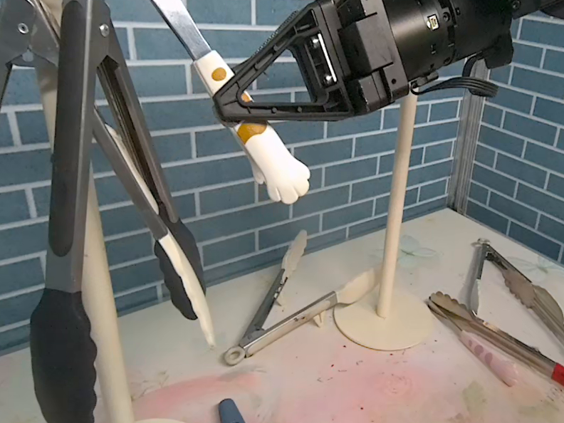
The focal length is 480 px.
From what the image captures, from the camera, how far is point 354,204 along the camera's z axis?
899 millimetres

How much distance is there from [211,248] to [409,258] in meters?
0.32

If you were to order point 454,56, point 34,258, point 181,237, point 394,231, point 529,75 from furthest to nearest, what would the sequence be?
point 529,75, point 34,258, point 394,231, point 181,237, point 454,56

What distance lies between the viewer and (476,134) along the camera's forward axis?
970 millimetres

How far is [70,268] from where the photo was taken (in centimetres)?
29.1

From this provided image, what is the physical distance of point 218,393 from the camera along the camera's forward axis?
1.826 feet

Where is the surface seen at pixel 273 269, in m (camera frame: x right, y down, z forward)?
(-0.006, 0.084, 0.753)

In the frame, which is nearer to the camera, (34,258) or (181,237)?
(181,237)

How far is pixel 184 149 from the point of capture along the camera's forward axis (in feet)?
2.29

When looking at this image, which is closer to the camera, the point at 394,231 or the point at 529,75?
the point at 394,231

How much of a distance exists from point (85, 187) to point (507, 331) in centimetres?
56.2

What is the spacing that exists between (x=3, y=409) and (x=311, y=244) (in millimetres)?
476

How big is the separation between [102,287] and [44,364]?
6.0 cm

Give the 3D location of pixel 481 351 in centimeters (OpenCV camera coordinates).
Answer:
(26.2, 17.4, 58.6)

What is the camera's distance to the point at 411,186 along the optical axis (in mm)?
966

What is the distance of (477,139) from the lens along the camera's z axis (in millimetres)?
974

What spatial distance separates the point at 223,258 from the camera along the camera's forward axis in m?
0.80

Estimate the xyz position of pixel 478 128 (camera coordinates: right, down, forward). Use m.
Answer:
(0.424, -0.165, 0.962)

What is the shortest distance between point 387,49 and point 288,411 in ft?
1.31

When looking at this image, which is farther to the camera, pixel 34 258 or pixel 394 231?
pixel 34 258

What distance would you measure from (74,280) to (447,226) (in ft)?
2.36

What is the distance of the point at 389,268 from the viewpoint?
0.63 m

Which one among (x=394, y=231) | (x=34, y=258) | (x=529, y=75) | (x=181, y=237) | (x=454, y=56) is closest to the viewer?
(x=454, y=56)
